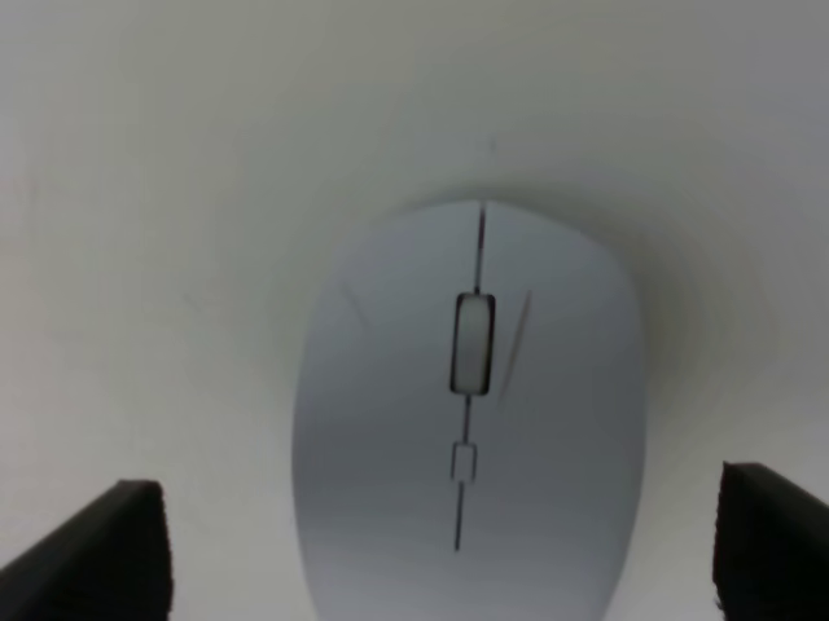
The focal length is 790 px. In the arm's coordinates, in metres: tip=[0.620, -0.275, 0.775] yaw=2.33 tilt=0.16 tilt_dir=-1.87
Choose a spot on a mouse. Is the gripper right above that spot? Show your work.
Mouse: at (468, 414)
Where the gripper would land: (435, 474)
Gap right in the image ≈ 0.005 m
Gap up in the image ≈ 0.010 m
Image right, in the arm's axes = (cos(yaw), sin(yaw)) = (cos(2.33), sin(2.33)) = (-0.688, 0.725)
Image up, in the arm's axes = (-sin(yaw), cos(yaw)) = (-0.725, -0.688)
Move = gap right * image right + gap up * image up = 0.005 * (-0.688, 0.725) + 0.010 * (-0.725, -0.688) = (-0.011, -0.003) m
Goal = tip + move = (0.620, -0.275) + (-0.011, -0.003) = (0.609, -0.278) m
Distance to move = sqrt((-0.011)^2 + (-0.003)^2) = 0.011 m
Lined up (within 0.02 m)? 0.011 < 0.02, so yes
